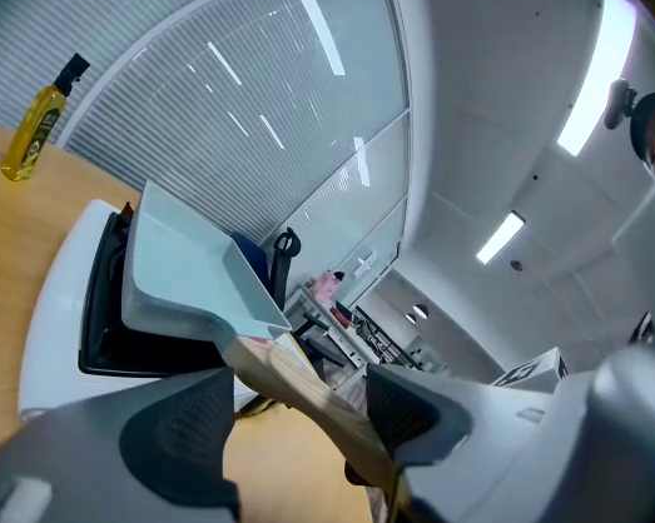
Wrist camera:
A string stretched from the spot at (x=455, y=349) to the spot at (x=422, y=175) would measure 4.0 metres.
A string stretched from the spot at (x=342, y=212) to the spot at (x=448, y=309) would measure 3.2 metres.
A string stretched from the spot at (x=382, y=408) to the spot at (x=366, y=238) would measure 2.2 metres.
